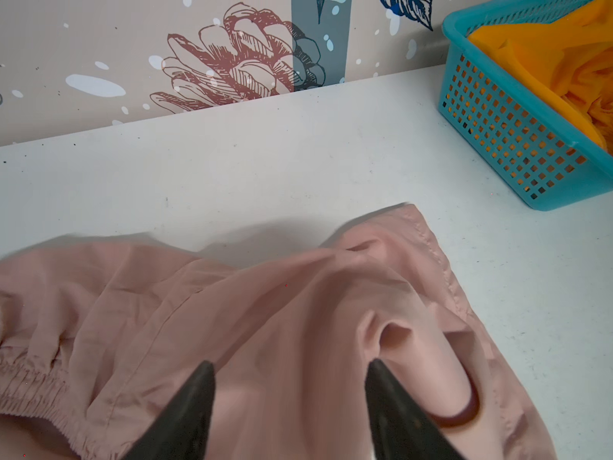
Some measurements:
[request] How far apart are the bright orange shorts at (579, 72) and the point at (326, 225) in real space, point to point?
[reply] 33.4 cm
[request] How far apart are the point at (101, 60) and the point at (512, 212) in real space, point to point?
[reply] 54.6 cm
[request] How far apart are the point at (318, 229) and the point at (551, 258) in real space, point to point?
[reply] 25.8 cm
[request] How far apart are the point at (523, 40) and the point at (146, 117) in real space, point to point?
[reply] 50.6 cm
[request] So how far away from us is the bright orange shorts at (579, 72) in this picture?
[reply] Roughly 31.7 cm.
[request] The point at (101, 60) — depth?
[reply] Estimated at 31.1 cm.
